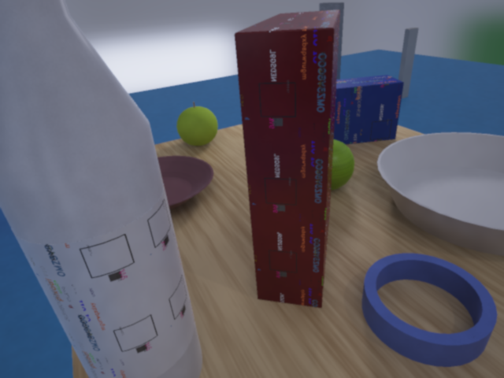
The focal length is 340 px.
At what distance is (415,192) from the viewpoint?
1.434 feet

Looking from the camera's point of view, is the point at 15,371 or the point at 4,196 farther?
the point at 15,371

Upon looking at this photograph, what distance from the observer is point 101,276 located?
0.163 metres

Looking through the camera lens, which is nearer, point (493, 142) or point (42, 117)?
point (42, 117)

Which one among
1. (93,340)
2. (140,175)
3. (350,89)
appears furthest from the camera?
(350,89)

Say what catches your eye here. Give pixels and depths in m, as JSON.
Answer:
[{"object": "box", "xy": [289, 148], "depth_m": 0.227}]

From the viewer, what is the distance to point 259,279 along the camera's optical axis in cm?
29.5

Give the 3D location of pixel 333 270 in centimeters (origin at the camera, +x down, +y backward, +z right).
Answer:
(7.9, -33.3, 7.9)

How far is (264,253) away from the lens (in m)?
0.278

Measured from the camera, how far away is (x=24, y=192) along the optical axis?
138 millimetres

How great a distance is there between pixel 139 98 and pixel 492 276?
428.9 centimetres

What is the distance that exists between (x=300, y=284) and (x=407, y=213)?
17.4 centimetres

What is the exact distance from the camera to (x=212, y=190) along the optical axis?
48.6cm

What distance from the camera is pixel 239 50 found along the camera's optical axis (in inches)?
7.99

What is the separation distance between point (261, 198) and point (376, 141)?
412 mm

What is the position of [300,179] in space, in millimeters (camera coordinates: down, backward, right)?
(-6, -237, 34)

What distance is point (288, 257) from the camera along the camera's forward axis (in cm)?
27.4

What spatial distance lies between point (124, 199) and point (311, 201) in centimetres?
13.3
